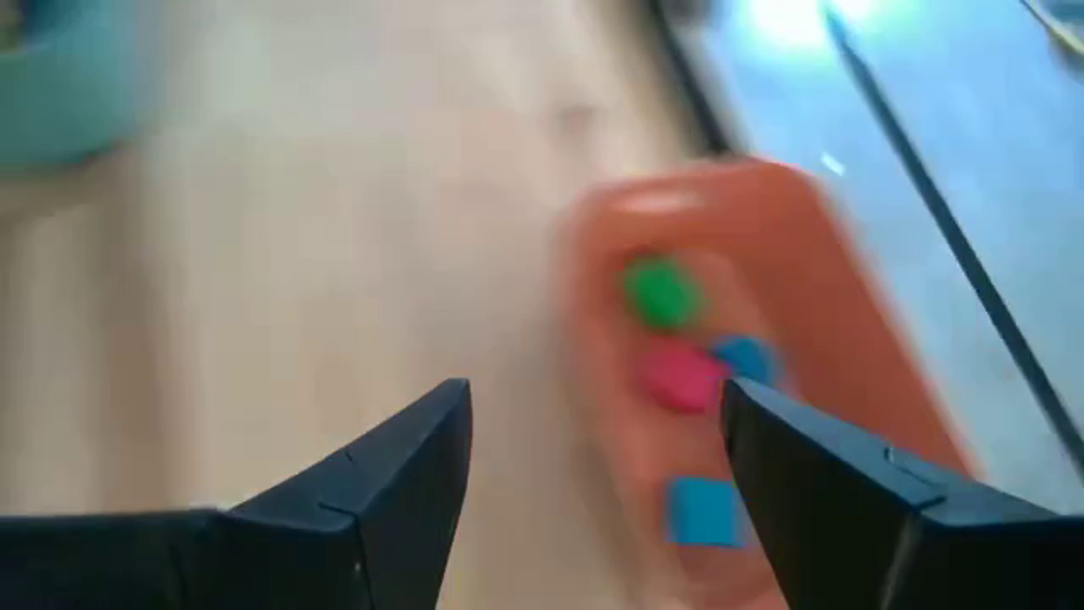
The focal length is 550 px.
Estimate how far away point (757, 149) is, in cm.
37.4
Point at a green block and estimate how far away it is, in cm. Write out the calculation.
Location: (661, 287)
Endpoints: (636, 263), (687, 324)
Size in pixels = √((687 - 636)² + (324 - 263)²) = 80 px
Actual size ≈ 4.2 cm
Distance = focal length · actual size / size in pixels = 550 · 4.2 / 80 = 28.9 cm
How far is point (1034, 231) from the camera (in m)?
0.398
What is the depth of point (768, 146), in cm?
37.7
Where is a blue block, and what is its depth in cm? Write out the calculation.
Location: (702, 499)
Endpoints: (703, 478), (703, 544)
Size in pixels = 544 - 478 = 66 px
Actual size ≈ 3.0 cm
Distance = focal length · actual size / size in pixels = 550 · 3.0 / 66 = 25.0 cm
